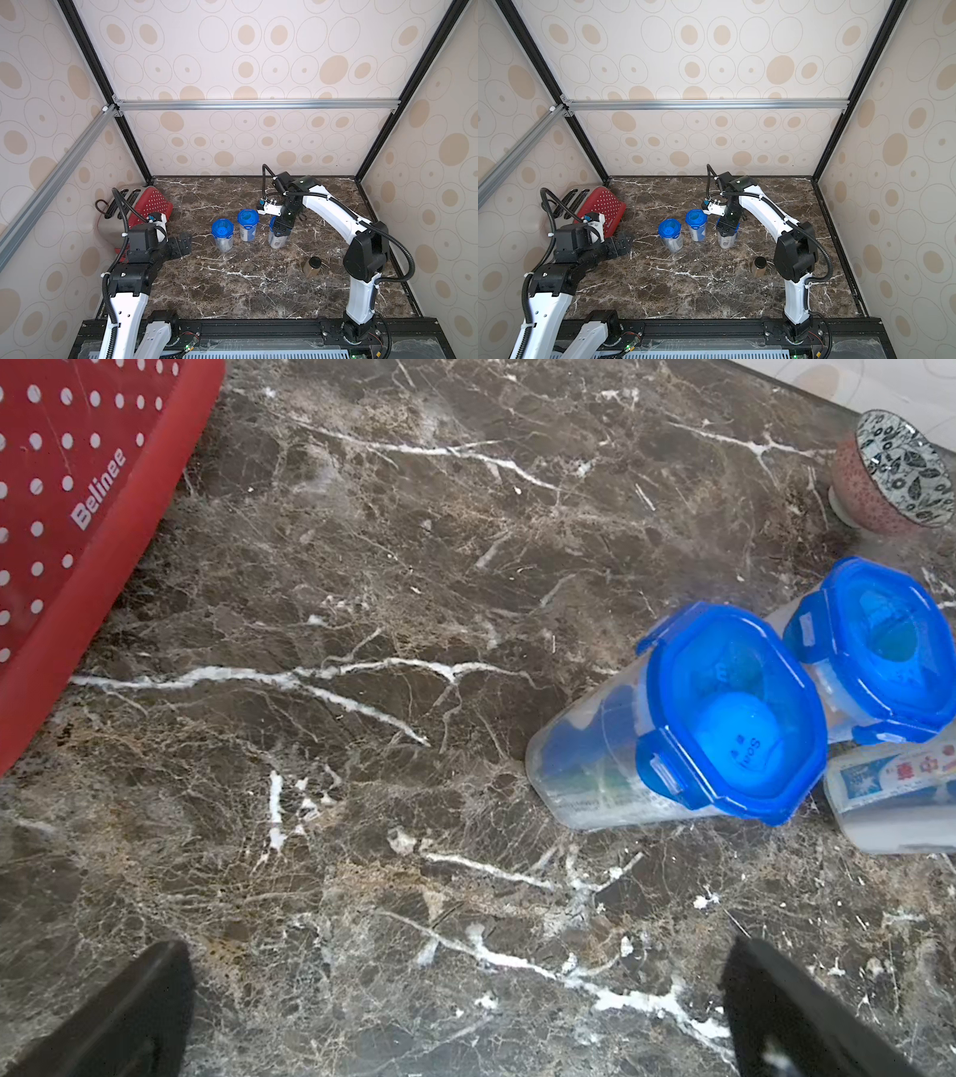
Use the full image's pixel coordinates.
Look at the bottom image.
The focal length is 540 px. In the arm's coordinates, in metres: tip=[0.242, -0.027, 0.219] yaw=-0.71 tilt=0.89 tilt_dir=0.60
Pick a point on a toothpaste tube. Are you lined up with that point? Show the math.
Toothpaste tube: at (903, 778)
Spot straight below the gripper: (335, 925)
Error right in the image ~ 0.346 m
Error up in the image ~ 0.078 m
Image right, in the arm's axes = (cos(yaw), sin(yaw)) = (cos(-0.71), sin(-0.71)) = (0.758, -0.652)
Image up, in the arm's axes = (-sin(yaw), cos(yaw)) = (0.652, 0.758)
Move = error right * image right + error up * image up = 0.346 * (0.758, -0.652) + 0.078 * (0.652, 0.758) = (0.313, -0.166) m
Target = tip + move = (0.242, -0.027) + (0.313, -0.166) = (0.555, -0.193) m
Distance to move = sqrt(0.313**2 + (-0.166)**2) = 0.354 m
Lined up (within 0.02 m)? 0.354 >= 0.02, so no
